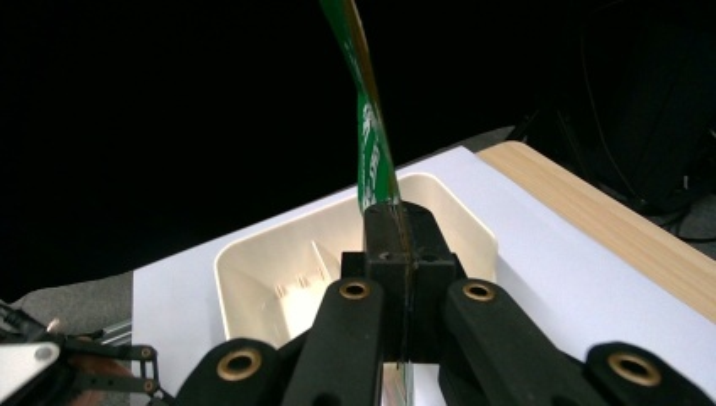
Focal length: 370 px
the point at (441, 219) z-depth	399 mm
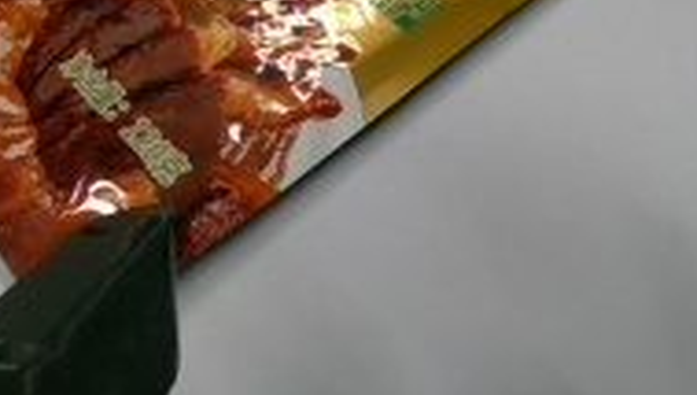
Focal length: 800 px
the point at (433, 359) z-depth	140 mm
